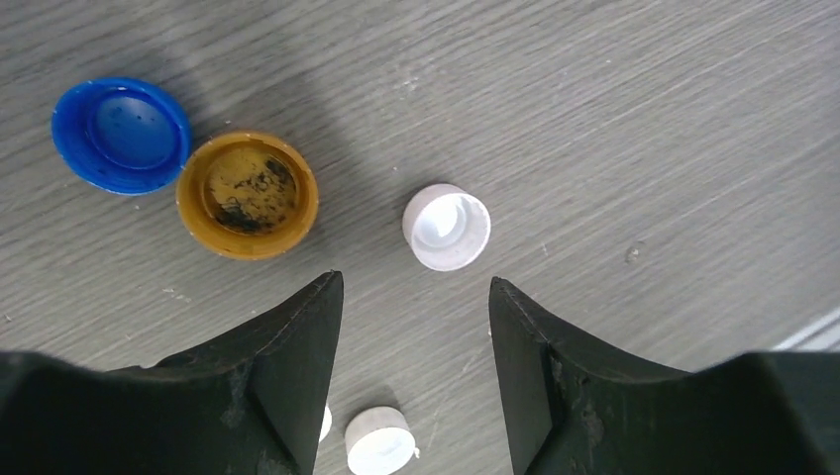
Input: If this photo were mirrored by mistake, on which side of the orange cap at (246,182) would the white cap at (445,217) appear, right or left?
Output: Left.
Input: Which side of the white cap at (445,217) is the midpoint between the white cap at (445,217) and the orange cap at (246,182), left or right?
Output: Left.
